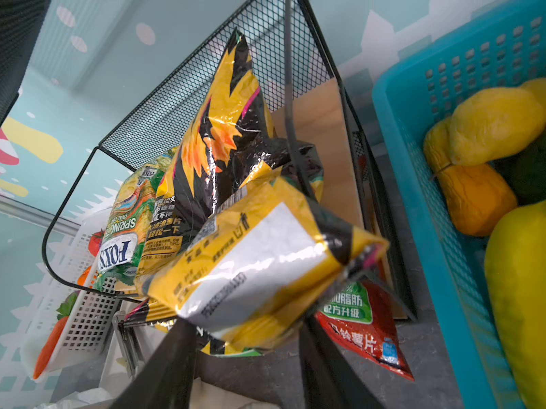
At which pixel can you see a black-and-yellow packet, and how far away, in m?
(255, 261), 0.078 m

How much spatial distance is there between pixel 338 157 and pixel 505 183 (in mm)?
165

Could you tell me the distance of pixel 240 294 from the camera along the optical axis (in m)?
0.079

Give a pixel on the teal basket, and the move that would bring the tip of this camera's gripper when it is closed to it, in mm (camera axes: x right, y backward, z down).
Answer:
(479, 60), offset (208, -144, -178)

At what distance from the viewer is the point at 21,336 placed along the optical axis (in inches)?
22.40

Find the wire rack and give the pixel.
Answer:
(181, 81)

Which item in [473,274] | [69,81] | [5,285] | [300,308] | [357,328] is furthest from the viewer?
[5,285]

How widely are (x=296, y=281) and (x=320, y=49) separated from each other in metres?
0.185

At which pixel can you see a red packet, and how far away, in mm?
(362, 326), 206 mm

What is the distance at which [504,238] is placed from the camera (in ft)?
0.633

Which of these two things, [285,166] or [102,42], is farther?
[102,42]

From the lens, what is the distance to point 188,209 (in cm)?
16.4

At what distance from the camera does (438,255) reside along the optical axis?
16.6 cm

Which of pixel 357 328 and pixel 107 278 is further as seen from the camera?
pixel 107 278

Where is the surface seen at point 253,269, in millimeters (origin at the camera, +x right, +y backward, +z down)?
(-7, -78, 21)

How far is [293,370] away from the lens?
28.1 centimetres

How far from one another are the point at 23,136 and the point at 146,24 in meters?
0.368

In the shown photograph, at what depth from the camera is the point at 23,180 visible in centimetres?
50.0

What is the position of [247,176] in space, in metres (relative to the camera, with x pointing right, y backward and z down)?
(-0.014, -0.122, -0.014)

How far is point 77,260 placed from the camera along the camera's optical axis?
25.00 inches
